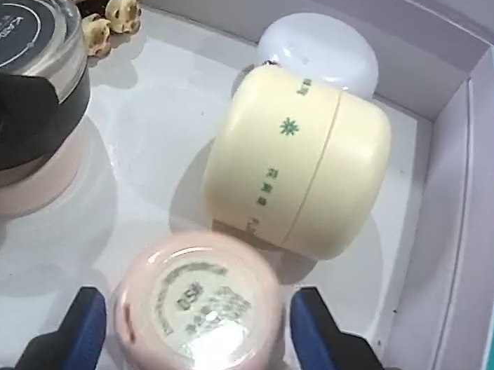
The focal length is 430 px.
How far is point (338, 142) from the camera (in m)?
0.11
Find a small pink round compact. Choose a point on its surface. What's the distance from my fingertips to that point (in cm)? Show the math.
Where the fingertips would meet: at (199, 302), depth ≈ 12.9 cm
Small pink round compact: at (198, 307), depth ≈ 11.5 cm
Forward = object depth − fingertip depth = 11.5 − 12.9 = -1.4 cm
Right of the fingertips ≈ 0.0 cm
Down from the fingertips ≈ -0.3 cm
Straight-line distance = √(forward² + right² + down²) = √((-1.4)² + 0.0² + (-0.3)²) = 1.4 cm
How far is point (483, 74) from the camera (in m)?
0.14
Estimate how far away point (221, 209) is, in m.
0.12
